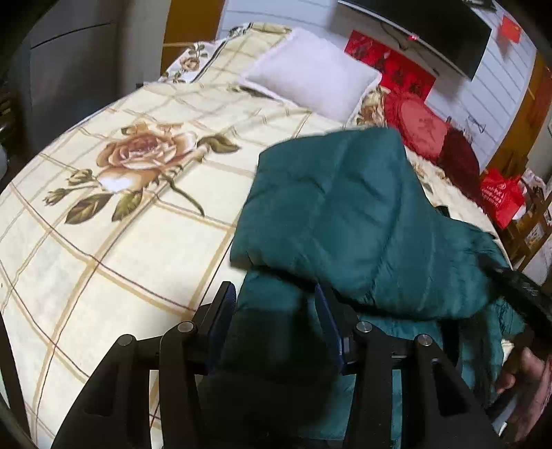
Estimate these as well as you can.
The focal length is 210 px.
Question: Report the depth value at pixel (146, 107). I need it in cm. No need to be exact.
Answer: about 34 centimetres

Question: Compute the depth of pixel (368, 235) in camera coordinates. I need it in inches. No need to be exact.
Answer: about 5 inches

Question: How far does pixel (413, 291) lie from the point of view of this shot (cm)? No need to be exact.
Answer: about 12 centimetres

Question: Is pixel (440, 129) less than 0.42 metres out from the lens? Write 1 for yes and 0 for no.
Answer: 0

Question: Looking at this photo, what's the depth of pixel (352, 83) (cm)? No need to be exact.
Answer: about 56 centimetres

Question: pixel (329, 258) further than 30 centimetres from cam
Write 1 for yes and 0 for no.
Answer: 0

